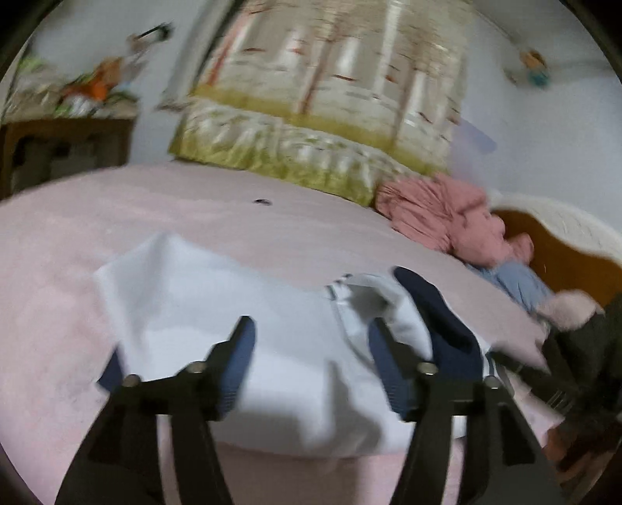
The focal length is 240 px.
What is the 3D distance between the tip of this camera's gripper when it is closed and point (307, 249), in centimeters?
33.0

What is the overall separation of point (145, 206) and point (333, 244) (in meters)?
0.425

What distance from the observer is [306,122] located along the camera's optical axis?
111.8 cm

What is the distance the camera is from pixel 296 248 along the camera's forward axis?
17.64 inches

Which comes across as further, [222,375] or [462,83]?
[462,83]

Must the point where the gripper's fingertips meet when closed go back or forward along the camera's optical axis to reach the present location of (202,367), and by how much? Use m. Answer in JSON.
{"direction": "back", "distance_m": 0.057}

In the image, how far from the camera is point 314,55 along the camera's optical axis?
97.7 cm

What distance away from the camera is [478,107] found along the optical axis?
3.533ft

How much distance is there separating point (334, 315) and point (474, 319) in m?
0.371

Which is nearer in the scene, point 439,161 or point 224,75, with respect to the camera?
point 224,75

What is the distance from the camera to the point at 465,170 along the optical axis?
124.2cm

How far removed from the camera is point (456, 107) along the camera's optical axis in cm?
107.2

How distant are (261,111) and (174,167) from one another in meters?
0.528

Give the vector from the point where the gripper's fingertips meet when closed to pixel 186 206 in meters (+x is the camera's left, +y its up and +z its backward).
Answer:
(0.276, 0.152, -0.342)

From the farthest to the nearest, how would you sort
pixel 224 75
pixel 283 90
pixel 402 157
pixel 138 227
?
pixel 402 157, pixel 283 90, pixel 224 75, pixel 138 227

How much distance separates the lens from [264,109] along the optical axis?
104.2 centimetres

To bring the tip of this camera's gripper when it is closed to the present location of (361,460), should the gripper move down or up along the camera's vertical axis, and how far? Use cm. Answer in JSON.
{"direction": "down", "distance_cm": 10.4}

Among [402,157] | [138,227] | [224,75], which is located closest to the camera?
[138,227]

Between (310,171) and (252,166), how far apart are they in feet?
1.020

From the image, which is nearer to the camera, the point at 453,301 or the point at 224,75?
the point at 453,301

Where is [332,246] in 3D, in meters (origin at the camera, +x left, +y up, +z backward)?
(-0.048, 0.027, -0.526)

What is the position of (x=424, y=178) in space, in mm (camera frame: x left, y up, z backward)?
(-651, 458, -1194)

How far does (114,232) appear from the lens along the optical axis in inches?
10.66

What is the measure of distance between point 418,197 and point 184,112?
1278 mm

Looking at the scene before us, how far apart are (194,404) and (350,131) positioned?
1272 millimetres

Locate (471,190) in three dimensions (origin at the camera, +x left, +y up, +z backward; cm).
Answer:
(-79.1, 33.5, -94.1)

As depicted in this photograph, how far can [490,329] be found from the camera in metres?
0.382
